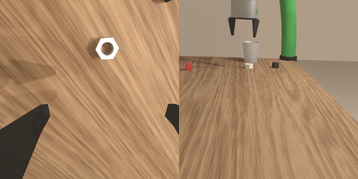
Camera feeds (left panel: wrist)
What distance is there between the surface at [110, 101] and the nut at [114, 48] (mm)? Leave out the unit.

107

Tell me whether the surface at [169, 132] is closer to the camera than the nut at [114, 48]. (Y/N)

N.

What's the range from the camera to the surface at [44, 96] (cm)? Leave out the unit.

24.9

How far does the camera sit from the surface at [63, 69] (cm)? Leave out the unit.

22.4

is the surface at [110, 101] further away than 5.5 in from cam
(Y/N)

Y.

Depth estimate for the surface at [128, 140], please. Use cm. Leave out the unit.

29.3

